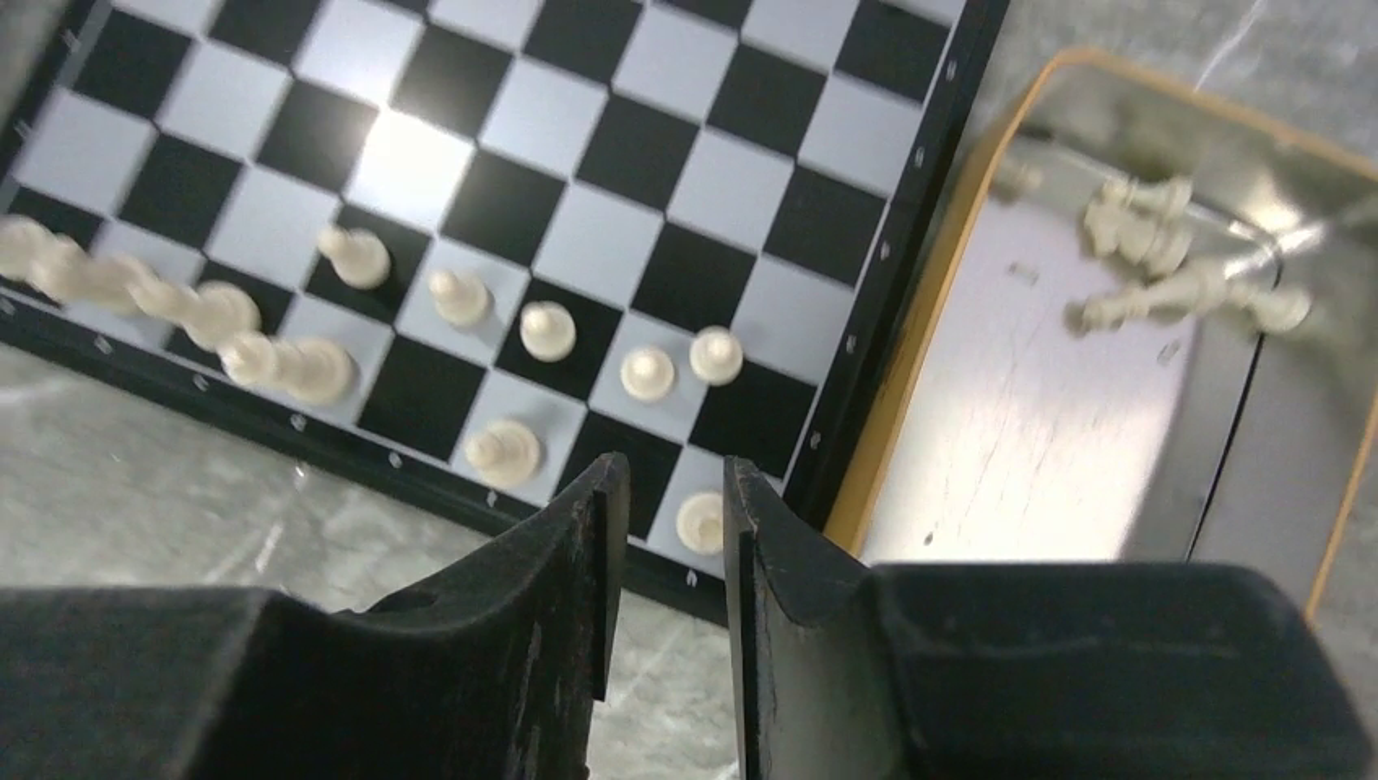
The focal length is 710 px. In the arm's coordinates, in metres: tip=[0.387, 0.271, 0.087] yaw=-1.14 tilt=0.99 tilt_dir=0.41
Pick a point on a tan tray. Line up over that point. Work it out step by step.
Tan tray: at (1040, 439)
Where the gripper would land: (677, 474)
Offset right in the picture: about 0.120 m
Offset up in the picture: about 0.011 m
Picture right, in the arm's axes = (cos(yaw), sin(yaw)) = (cos(-1.14), sin(-1.14)) = (0.418, -0.909)
Picture up, in the arm's axes = (-sin(yaw), cos(yaw)) = (0.909, 0.418)
Move = offset right * picture right + offset up * picture up = 0.120 * (0.418, -0.909) + 0.011 * (0.909, 0.418) = (0.060, -0.104) m
Goal = tip + move = (0.387, 0.271) + (0.060, -0.104) = (0.447, 0.167) m
Distance to move = sqrt(0.060^2 + (-0.104)^2) = 0.120 m
Already lined up (within 0.02 m)? 0.120 >= 0.02, so no
